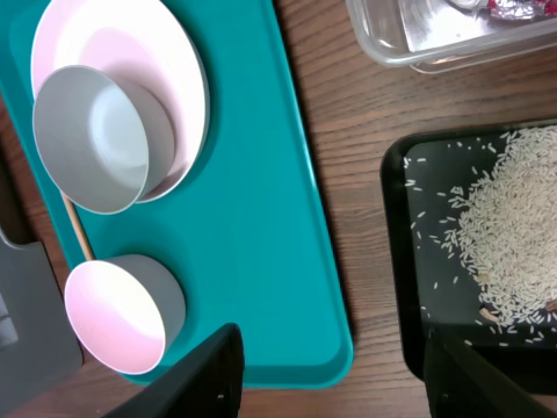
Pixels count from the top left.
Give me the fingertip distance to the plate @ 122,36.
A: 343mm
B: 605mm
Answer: A
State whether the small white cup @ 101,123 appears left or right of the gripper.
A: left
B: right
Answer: A
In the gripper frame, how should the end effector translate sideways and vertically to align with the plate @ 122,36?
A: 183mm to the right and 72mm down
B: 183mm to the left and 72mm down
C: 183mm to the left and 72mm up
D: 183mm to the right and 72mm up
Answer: C
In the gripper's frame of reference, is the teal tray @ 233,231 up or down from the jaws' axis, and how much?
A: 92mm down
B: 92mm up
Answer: A
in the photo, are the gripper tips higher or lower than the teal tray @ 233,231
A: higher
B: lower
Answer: B
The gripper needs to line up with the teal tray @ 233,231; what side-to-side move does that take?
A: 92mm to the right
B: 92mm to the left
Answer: B
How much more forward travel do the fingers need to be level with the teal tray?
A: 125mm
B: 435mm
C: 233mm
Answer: C
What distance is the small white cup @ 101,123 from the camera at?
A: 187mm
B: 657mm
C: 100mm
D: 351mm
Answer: D
